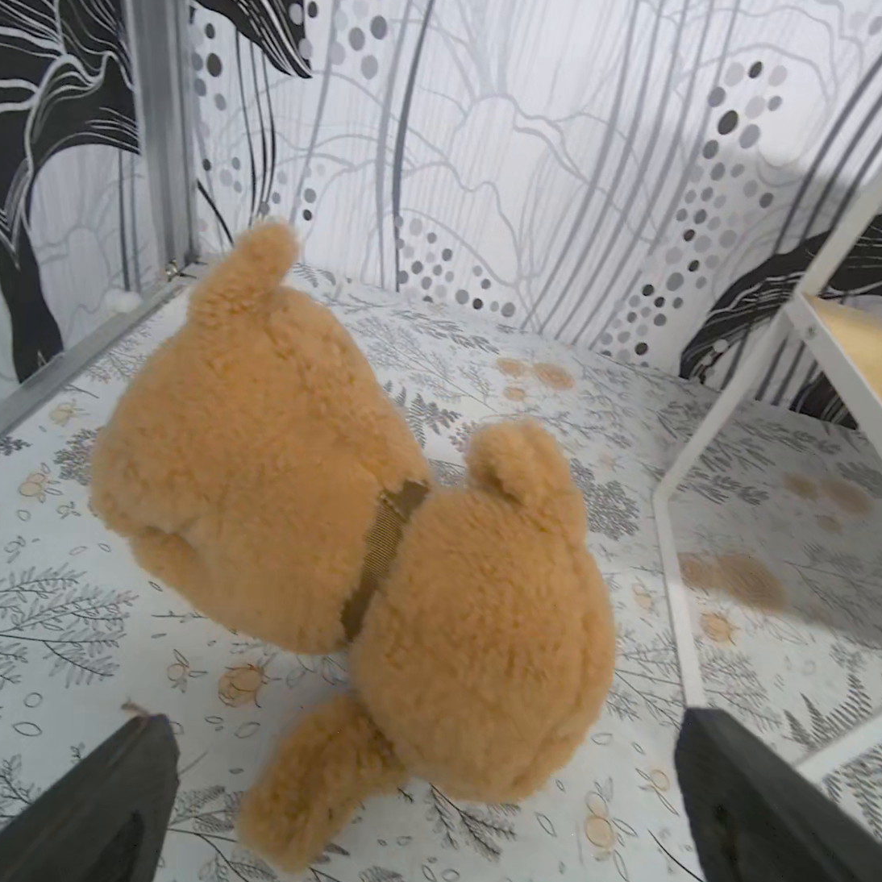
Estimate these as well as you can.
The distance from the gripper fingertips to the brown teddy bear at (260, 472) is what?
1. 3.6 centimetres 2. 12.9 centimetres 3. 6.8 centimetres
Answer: 2
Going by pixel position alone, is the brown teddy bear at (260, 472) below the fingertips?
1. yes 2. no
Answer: 2
